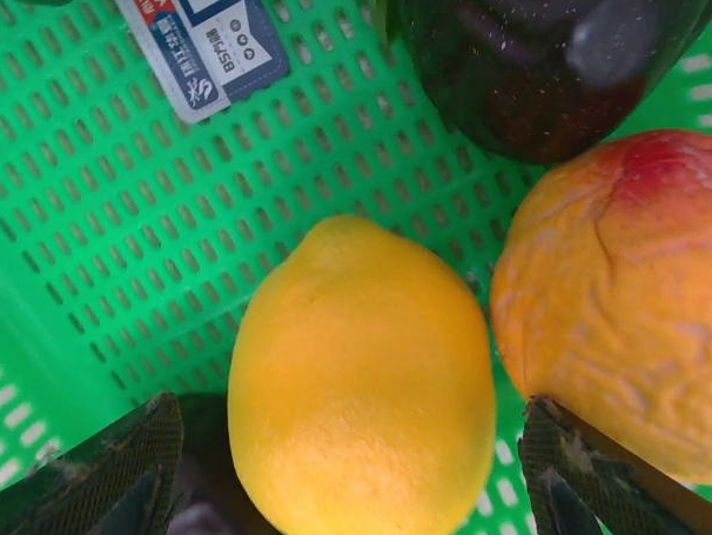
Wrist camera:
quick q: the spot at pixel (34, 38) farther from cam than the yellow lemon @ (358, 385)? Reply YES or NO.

YES

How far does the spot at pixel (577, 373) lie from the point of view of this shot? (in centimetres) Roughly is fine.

9 cm

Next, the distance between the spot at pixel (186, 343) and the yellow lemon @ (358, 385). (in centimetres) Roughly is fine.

8 cm

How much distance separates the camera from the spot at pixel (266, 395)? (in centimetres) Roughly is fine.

10 cm

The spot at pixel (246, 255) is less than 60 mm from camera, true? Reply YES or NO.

NO

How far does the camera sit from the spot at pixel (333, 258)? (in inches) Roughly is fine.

4 in

